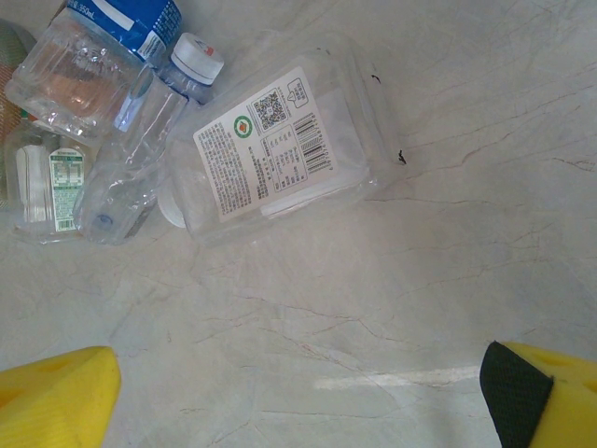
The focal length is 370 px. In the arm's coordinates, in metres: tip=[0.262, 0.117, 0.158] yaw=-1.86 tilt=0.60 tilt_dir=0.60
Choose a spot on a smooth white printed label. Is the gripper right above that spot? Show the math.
Smooth white printed label: at (266, 149)
Spot straight below the gripper: (413, 262)
Gap right in the image ≈ -0.070 m
Gap up in the image ≈ 0.067 m
Image right, in the arm's axes = (cos(yaw), sin(yaw)) = (cos(-1.86), sin(-1.86)) = (-0.285, -0.958)
Image up, in the arm's axes = (-sin(yaw), cos(yaw)) = (0.958, -0.285)
Move = gap right · image right + gap up · image up = -0.070 · (-0.285, -0.958) + 0.067 · (0.958, -0.285) = (0.084, 0.048) m
New position = tip + move = (0.262, 0.117) + (0.084, 0.048) = (0.346, 0.165) m
Length of the move = √(0.084² + 0.048²) = 0.097 m
Lined up (within 0.02 m)? 0.097 ≥ 0.02, so no
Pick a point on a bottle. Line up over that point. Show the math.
Bottle: at (76, 78)
Spot straight below the gripper: (413, 262)
Gap right in the image ≈ -0.210 m
Gap up in the image ≈ 0.122 m
Image right, in the arm's axes = (cos(yaw), sin(yaw)) = (cos(-1.86), sin(-1.86)) = (-0.285, -0.958)
Image up, in the arm's axes = (-sin(yaw), cos(yaw)) = (0.958, -0.285)
Move = gap right · image right + gap up · image up = -0.210 · (-0.285, -0.958) + 0.122 · (0.958, -0.285) = (0.177, 0.166) m
New position = tip + move = (0.262, 0.117) + (0.177, 0.166) = (0.439, 0.283) m
Length of the move = √(0.177² + 0.166²) = 0.243 m
Lined up already (within 0.02 m)? 0.243 ≥ 0.02, so no
